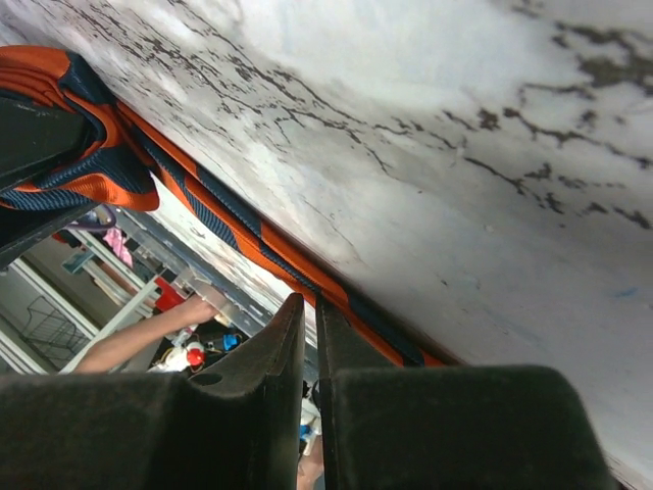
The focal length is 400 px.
In this picture, how far from the camera is the point at (381,258)? Answer in inches.
3.7 in.
Which has the larger distance to the camera, the point at (234,215) or the point at (202,248)?
The point at (202,248).
depth of the point at (476,323)
Answer in inches.
3.5 in.
Can you see whether the point at (12,185) or the point at (230,435) is farther from the camera?
The point at (12,185).
what is distance between the point at (12,185) and the point at (234,215)
Answer in inches.
2.7 in.
